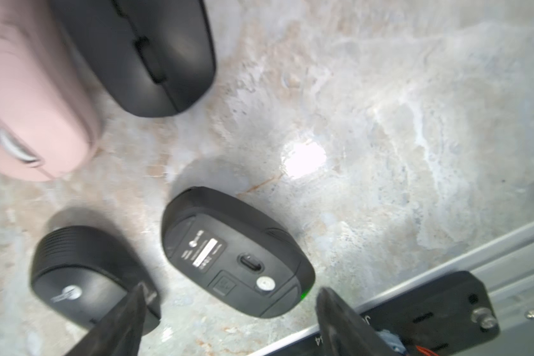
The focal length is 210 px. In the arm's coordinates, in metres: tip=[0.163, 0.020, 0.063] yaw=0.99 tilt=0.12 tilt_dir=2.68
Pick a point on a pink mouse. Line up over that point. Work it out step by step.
Pink mouse: at (18, 111)
Where the gripper would land: (238, 260)
Offset right in the image ≈ -0.098 m
Offset up in the image ≈ 0.072 m
Image right, in the arm's axes = (cos(yaw), sin(yaw)) = (cos(0.99), sin(0.99)) = (0.549, 0.836)
Image up, in the arm's axes = (-sin(yaw), cos(yaw)) = (-0.836, 0.549)
Move = offset right × image right + offset up × image up = -0.098 × (0.549, 0.836) + 0.072 × (-0.836, 0.549) = (-0.114, -0.042) m
Target = tip + move = (0.163, 0.020) + (-0.114, -0.042) = (0.049, -0.022) m
Length of the move = √((-0.114)² + (-0.042)²) = 0.121 m
Already lined up (within 0.02 m)? 0.121 ≥ 0.02, so no
